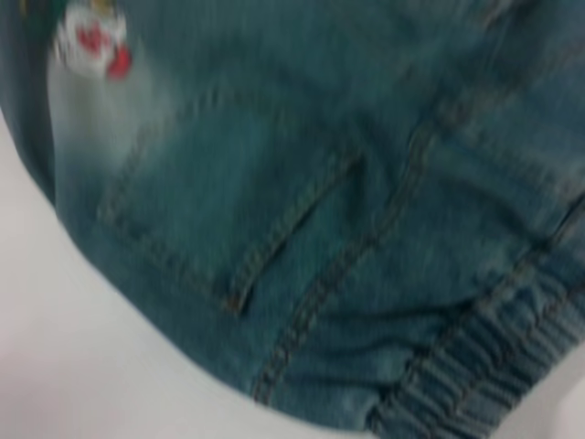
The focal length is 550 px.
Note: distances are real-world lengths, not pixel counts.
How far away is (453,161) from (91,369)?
0.725 feet

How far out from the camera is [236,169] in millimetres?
306

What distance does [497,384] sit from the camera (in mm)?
234

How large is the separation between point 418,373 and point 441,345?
0.02 m

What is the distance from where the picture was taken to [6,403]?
31.7cm

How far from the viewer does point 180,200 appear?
311 millimetres

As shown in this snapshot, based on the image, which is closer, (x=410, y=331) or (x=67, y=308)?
(x=410, y=331)

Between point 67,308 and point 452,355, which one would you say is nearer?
point 452,355

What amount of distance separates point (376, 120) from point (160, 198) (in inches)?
5.07

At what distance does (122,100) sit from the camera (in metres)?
0.37

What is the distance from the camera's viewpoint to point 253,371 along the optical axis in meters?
0.26

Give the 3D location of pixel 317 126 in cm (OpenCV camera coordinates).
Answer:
(1.0, -5.2, 30.5)

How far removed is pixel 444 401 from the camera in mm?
233

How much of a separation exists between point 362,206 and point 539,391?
0.11m

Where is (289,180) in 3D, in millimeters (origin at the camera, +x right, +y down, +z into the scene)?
(-5, -21, 294)

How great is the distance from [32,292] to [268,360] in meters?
0.17

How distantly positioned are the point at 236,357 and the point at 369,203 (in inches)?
3.95

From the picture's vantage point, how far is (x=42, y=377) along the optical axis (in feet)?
1.03

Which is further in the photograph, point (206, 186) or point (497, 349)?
point (206, 186)

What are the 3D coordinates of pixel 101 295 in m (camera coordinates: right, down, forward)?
(-0.114, 0.043, 0.321)

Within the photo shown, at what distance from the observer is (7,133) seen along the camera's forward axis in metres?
0.39
